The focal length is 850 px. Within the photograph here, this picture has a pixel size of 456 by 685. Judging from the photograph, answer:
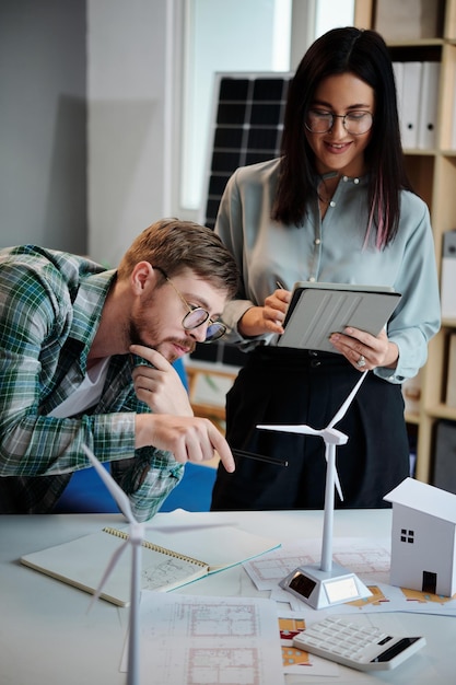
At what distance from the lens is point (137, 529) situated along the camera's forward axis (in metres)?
1.01

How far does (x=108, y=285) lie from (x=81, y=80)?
3.34 metres

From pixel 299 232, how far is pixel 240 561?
32.0 inches

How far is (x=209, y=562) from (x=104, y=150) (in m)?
3.71

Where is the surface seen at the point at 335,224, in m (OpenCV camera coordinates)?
(0.25, -0.27, 1.95)

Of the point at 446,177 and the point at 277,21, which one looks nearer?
the point at 446,177

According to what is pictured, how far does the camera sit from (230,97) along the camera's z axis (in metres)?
4.02

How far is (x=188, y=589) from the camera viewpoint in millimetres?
1375

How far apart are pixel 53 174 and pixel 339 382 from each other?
3.19 m

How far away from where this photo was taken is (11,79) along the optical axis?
4324 mm

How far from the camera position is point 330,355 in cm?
190

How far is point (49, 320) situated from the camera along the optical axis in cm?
154

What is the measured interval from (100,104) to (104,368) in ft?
10.9

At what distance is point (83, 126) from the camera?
189 inches

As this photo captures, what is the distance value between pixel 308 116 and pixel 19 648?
125 cm

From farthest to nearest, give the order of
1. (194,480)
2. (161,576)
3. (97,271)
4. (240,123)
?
(240,123) → (194,480) → (97,271) → (161,576)

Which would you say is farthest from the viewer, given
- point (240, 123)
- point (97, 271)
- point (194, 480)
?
point (240, 123)

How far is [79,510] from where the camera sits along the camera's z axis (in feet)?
7.44

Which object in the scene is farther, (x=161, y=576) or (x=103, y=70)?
(x=103, y=70)

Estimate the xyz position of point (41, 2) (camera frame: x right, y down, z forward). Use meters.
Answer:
(-0.97, -1.76, 4.38)

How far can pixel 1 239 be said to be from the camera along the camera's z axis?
4.42 metres

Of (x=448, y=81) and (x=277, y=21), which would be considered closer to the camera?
(x=448, y=81)

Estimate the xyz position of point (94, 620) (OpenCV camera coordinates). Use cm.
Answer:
(-20, 41, 126)
